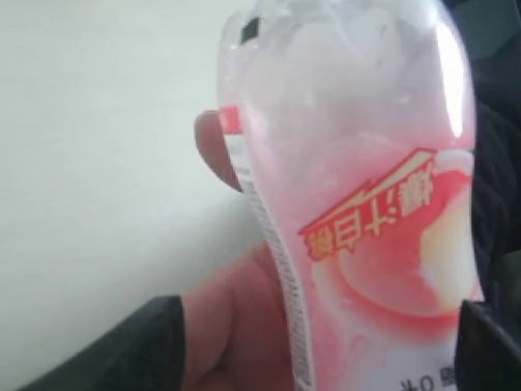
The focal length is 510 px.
the bottle seen at (347, 102) less than 4 centimetres from the end effector fingertips
Write 1 for yes and 0 for no.
Answer: 0
